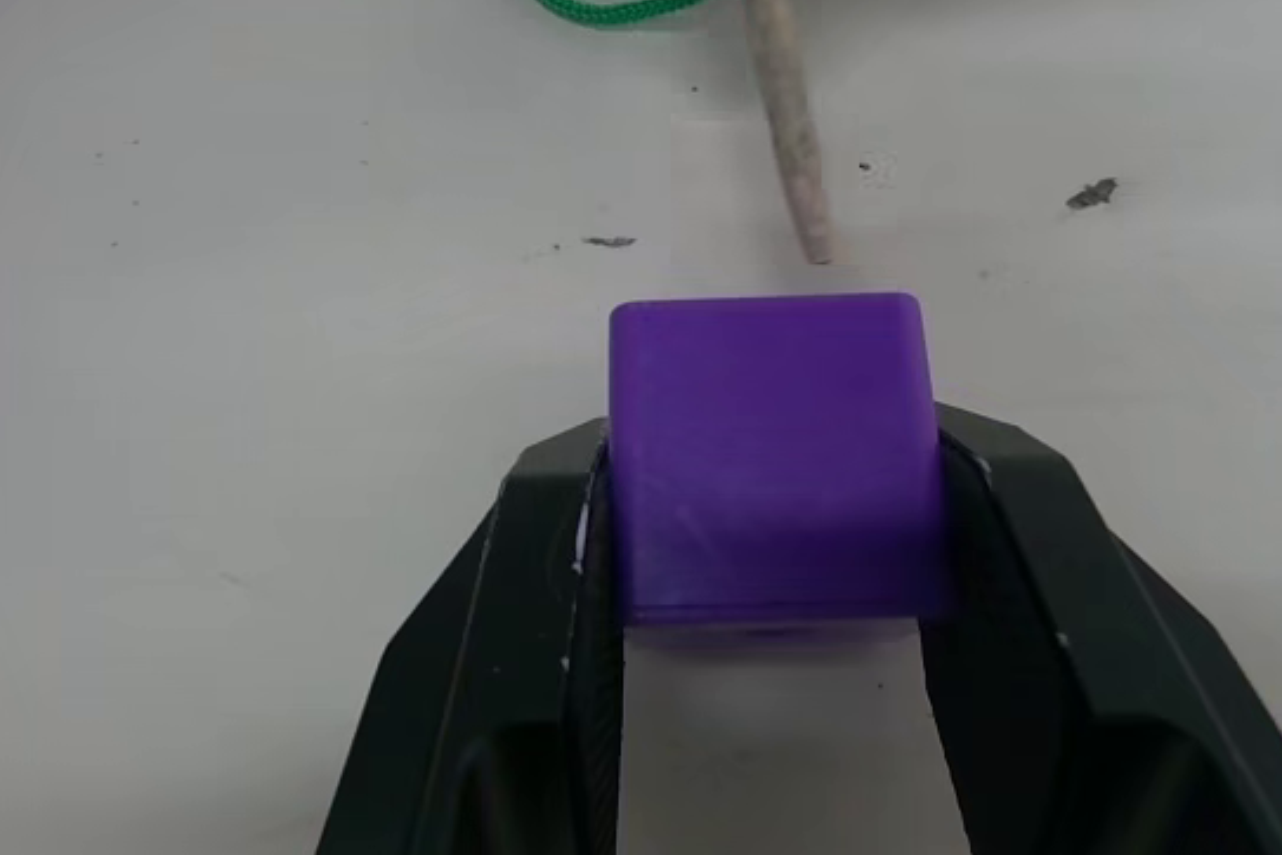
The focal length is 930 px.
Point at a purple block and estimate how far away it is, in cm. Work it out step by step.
Location: (773, 461)
Endpoints: (613, 467), (940, 453)
Apparent size = √((940 - 613)² + (467 - 453)²) = 327 px
Actual size ≈ 2.8 cm
Depth = focal length · actual size / apparent size = 930 · 2.8 / 327 = 8.0 cm
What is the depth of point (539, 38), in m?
0.129
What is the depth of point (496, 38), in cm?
12.9
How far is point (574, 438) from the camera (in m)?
0.090
